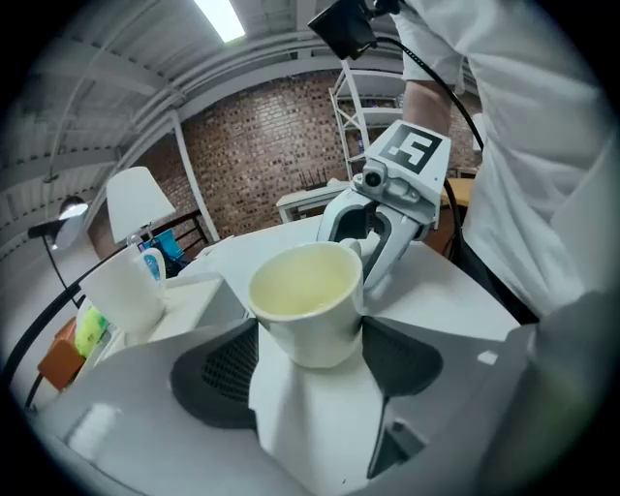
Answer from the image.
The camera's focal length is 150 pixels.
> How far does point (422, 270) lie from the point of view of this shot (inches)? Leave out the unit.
7.2
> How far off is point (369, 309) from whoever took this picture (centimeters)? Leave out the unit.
15.8
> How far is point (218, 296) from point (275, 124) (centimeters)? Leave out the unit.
218.4
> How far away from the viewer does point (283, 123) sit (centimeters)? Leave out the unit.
154.5
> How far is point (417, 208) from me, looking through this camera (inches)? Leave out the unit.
5.1
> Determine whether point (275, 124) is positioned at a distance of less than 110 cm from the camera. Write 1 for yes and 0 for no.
0
